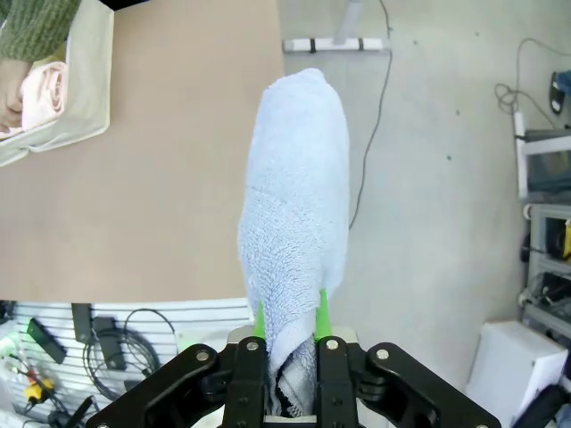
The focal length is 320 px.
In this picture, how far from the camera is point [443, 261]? 1499 mm
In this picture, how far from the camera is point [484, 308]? 1526 mm
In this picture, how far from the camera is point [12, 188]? 535 mm
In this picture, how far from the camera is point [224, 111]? 526 mm
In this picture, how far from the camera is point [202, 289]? 557 mm
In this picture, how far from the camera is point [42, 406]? 738 mm
